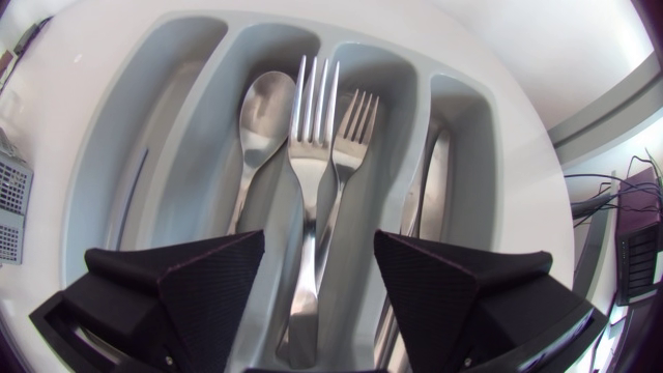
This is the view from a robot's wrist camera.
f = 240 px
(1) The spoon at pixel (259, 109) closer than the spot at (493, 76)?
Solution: Yes
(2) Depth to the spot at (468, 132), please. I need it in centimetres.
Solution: 15.9cm
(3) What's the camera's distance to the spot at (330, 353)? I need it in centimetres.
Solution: 12.3cm
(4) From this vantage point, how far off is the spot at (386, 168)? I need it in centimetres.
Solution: 14.6cm
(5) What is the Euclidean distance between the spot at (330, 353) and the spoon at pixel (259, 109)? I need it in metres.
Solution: 0.173m
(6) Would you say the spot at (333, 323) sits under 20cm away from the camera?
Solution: Yes
